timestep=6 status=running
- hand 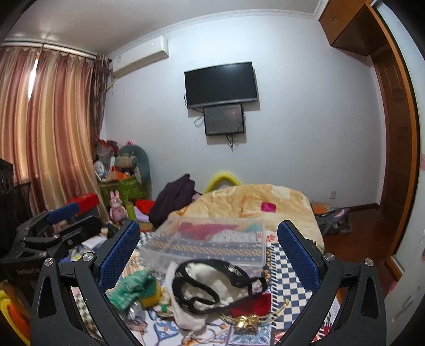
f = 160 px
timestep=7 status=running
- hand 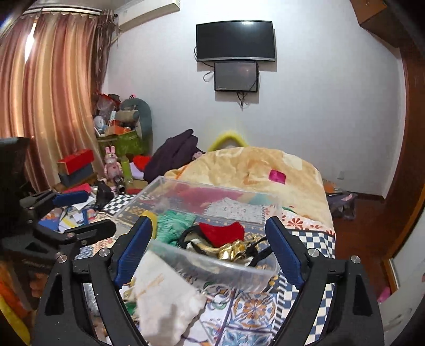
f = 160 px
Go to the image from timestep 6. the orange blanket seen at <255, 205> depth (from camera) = 0.85 metres
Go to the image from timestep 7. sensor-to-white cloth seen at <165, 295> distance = 0.16 metres
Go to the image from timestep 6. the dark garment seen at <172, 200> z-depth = 1.03 metres
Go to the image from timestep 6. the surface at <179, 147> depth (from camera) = 1.80 metres
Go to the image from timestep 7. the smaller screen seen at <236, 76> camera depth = 1.24 metres
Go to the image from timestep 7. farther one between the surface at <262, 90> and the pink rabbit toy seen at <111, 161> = The surface at <262, 90>
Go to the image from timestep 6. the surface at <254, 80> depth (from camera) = 1.37 metres
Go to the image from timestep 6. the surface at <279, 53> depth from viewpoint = 1.27 metres
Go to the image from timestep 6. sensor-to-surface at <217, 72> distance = 1.43 metres
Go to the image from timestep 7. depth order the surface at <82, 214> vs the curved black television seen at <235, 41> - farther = The curved black television seen at <235, 41>
